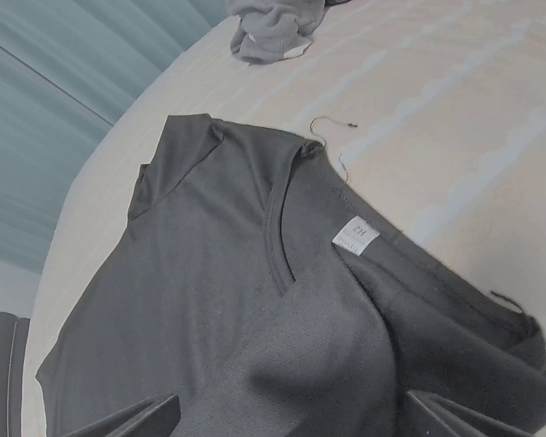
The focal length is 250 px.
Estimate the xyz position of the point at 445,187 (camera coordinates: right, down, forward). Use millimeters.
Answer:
(98, -22, 126)

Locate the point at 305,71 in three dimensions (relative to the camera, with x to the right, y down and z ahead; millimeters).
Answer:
(35, -169, 271)

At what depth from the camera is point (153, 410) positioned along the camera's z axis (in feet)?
0.20

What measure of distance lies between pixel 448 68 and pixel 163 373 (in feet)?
1.11

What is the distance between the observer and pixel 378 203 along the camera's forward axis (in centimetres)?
14.4

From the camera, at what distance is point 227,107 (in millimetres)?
327

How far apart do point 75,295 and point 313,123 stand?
1.527 ft

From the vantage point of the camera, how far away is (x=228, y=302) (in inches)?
6.31

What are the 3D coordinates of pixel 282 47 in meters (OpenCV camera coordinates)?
(0.010, -0.224, 0.301)

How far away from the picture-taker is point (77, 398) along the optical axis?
0.726 ft

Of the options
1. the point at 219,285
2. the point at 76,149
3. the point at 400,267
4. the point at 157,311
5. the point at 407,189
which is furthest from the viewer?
the point at 76,149

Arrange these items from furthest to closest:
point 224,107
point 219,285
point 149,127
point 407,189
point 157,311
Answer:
point 149,127
point 224,107
point 157,311
point 219,285
point 407,189

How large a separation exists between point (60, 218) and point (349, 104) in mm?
1267

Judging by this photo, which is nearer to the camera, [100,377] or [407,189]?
[407,189]

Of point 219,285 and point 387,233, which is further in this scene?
point 219,285

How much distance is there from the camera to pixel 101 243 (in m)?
0.37

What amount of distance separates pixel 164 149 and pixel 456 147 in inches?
12.29

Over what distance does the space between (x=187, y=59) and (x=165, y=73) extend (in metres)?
0.21

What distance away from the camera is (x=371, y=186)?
0.499ft

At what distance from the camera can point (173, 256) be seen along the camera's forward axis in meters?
0.22

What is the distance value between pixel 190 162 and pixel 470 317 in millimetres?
287

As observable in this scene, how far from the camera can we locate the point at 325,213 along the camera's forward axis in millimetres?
157

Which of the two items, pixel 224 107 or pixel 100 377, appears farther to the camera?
pixel 224 107
